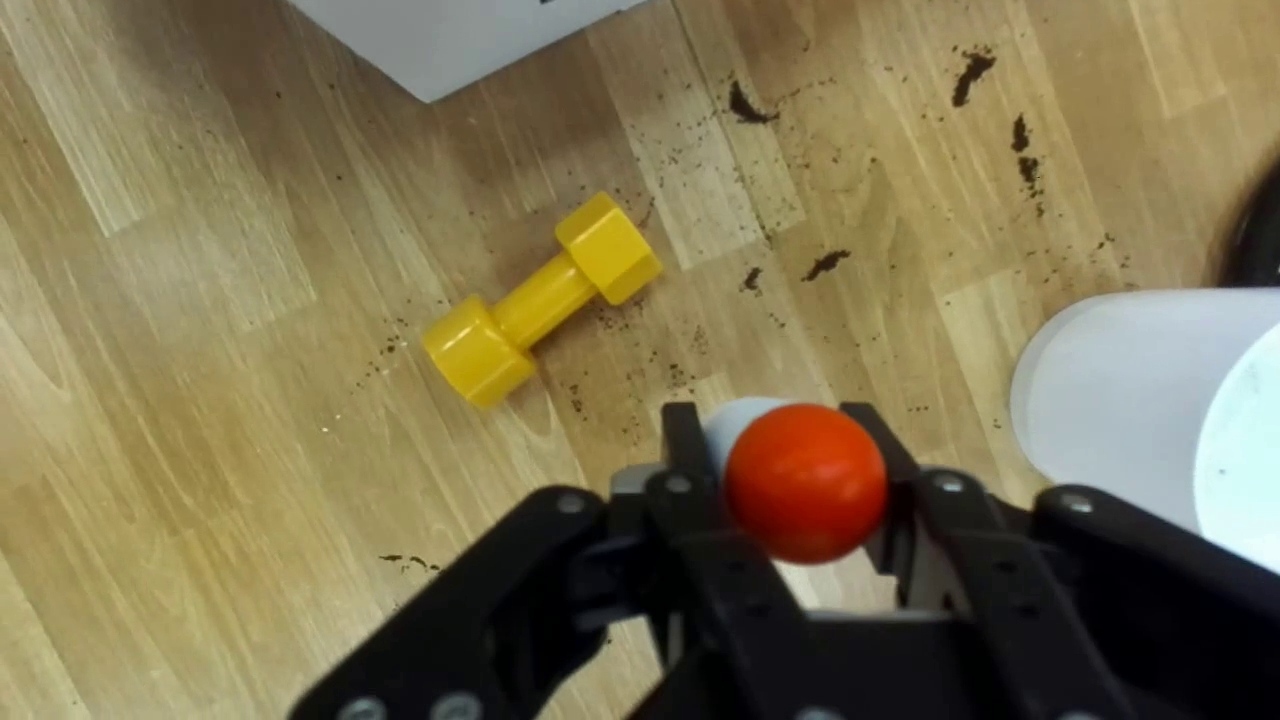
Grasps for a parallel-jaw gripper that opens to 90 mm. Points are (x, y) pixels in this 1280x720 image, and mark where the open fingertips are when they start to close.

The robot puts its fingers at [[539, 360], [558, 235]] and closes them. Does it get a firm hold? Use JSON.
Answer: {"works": false, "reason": "too_narrow"}

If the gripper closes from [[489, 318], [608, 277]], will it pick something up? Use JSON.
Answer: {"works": false, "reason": "too_narrow"}

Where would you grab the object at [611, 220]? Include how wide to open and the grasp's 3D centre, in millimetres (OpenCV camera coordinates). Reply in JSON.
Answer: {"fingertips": [[508, 248], [588, 348]], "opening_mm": 38, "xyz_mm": [-28, -20, 222]}

